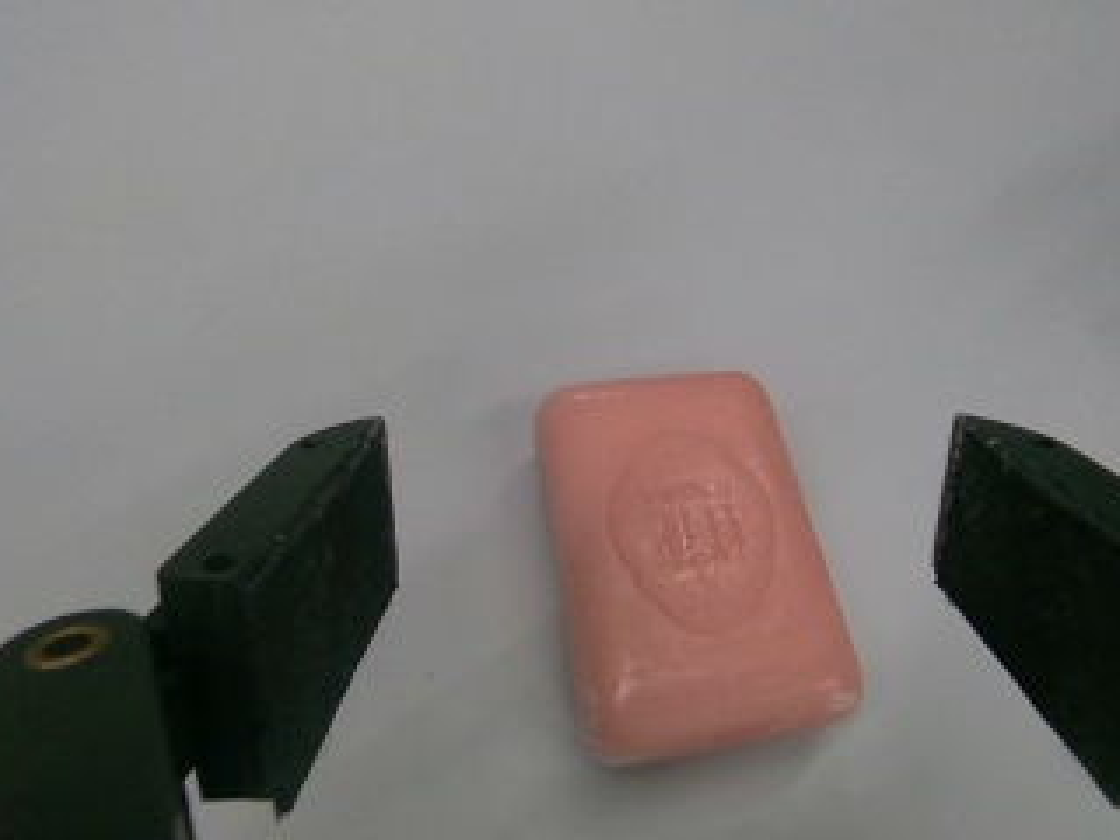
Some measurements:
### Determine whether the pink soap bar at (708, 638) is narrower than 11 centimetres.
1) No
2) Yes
2)

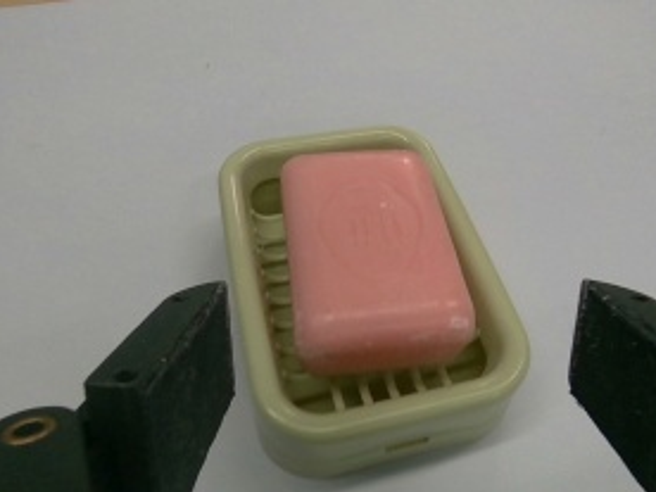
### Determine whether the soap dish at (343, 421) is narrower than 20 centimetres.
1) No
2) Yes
2)

